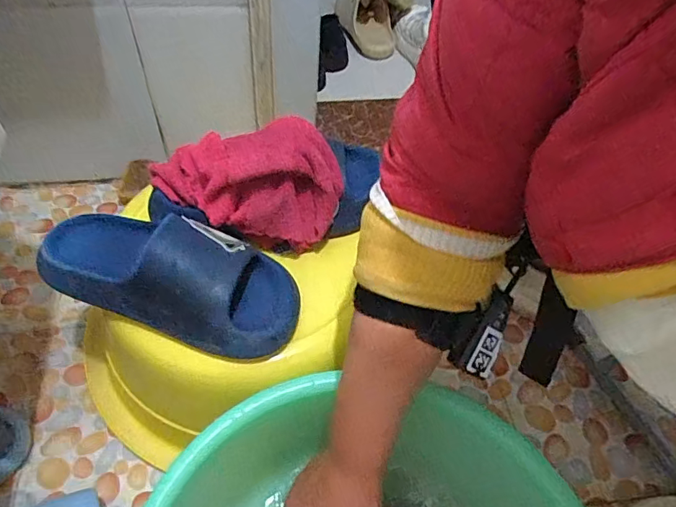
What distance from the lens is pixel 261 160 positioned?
46.0 centimetres

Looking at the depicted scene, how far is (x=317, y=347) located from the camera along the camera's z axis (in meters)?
0.473

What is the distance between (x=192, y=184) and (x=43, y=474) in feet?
1.238

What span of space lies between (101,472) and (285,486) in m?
0.217

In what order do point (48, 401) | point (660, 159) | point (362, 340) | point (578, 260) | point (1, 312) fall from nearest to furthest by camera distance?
point (660, 159)
point (578, 260)
point (362, 340)
point (48, 401)
point (1, 312)

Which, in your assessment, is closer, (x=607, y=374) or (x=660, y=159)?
(x=660, y=159)

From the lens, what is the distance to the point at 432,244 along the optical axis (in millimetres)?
315

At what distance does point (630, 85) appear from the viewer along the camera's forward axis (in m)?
0.187

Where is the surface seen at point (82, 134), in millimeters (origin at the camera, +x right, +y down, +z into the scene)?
(-435, -203, 790)

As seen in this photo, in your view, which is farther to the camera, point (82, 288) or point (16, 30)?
point (16, 30)

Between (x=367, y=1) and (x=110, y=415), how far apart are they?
99.6 cm

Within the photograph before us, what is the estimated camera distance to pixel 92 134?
798 mm

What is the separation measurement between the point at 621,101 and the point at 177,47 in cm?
65.3

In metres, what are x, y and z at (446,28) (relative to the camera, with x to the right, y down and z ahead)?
(0.057, -0.120, 0.261)

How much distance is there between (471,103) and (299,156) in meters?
0.247

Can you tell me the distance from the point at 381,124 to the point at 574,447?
0.628 meters

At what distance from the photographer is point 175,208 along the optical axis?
520 mm

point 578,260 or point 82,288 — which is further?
point 82,288

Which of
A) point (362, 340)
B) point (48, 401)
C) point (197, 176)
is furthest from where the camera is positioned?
point (48, 401)

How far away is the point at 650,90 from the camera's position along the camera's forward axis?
0.183 meters

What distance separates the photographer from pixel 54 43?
2.054ft

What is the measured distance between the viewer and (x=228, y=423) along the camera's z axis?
1.366 ft

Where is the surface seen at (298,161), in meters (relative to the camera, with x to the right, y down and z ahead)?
(-0.040, -0.091, 0.472)
